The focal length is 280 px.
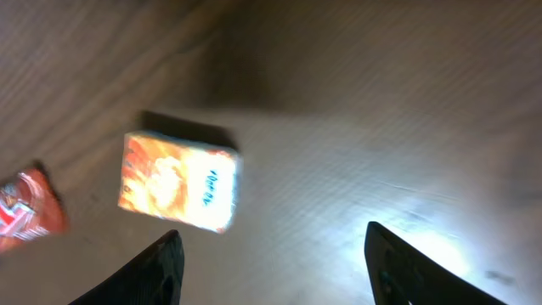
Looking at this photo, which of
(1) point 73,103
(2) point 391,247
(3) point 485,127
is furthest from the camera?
(1) point 73,103

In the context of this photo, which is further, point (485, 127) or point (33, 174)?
point (33, 174)

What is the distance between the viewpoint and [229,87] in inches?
7.60

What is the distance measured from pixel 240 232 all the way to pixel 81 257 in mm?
141

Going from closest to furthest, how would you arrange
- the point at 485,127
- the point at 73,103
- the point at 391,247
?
the point at 391,247 → the point at 485,127 → the point at 73,103

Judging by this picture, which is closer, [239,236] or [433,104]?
[433,104]

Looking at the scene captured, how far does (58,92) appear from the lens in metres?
0.208

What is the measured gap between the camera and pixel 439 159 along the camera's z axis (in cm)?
18.5

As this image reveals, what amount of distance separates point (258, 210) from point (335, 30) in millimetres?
136

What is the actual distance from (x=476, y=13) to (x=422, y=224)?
14.0cm

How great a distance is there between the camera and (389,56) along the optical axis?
0.178 meters

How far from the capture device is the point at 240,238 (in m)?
0.211

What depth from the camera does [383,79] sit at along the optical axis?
0.592ft

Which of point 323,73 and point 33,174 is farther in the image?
point 33,174

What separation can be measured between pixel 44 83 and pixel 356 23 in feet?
0.768

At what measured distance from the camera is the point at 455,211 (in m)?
0.189

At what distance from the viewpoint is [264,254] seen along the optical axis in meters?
0.211

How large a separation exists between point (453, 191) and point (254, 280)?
158mm

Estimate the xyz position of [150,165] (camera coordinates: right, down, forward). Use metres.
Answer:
(-0.080, 0.008, 0.181)

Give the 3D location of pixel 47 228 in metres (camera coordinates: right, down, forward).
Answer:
(-0.178, 0.060, 0.217)

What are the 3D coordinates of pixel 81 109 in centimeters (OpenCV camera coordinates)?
(-14.5, -3.3, 20.8)

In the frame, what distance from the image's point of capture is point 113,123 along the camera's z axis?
20.7cm

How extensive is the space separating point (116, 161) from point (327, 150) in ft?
0.528
